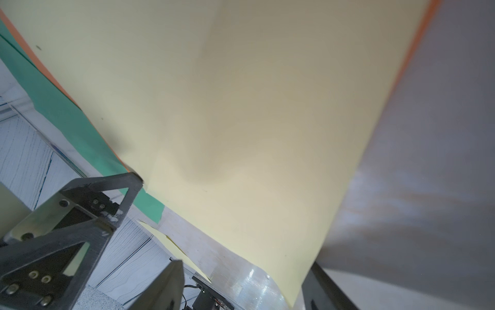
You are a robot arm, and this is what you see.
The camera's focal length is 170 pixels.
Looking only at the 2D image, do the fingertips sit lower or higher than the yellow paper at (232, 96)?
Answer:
lower
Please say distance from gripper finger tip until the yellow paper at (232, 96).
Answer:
3.2 inches
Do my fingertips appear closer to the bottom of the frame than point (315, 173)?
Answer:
yes
